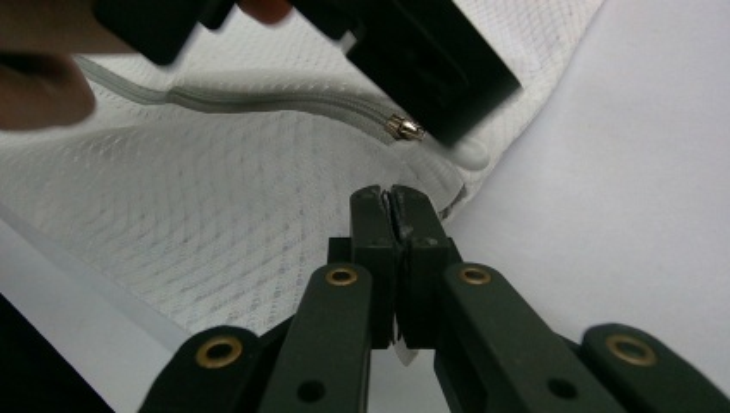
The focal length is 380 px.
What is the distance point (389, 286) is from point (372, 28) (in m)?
0.053

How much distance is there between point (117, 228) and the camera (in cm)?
15.7

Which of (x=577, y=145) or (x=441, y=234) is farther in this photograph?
(x=577, y=145)

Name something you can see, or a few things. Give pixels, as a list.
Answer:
- zipper [284,97]

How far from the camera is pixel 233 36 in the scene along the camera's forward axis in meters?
0.258

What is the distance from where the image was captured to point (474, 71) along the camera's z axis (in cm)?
8.1

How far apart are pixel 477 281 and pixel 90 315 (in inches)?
5.53

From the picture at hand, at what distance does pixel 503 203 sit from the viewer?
0.153 meters

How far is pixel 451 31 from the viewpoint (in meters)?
0.077

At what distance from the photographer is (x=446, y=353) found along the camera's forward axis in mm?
72

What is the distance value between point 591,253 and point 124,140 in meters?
0.213

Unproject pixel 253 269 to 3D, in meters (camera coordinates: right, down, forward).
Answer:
(-0.038, 0.022, 0.129)

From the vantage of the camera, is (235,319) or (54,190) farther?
(54,190)

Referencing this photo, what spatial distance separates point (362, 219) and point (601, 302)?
94 mm

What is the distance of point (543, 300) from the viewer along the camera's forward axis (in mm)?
127

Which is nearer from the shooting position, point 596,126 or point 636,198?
point 636,198

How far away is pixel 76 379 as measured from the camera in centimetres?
12.4

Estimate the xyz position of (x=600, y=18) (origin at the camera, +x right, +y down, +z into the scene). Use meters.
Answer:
(0.151, -0.120, 0.238)
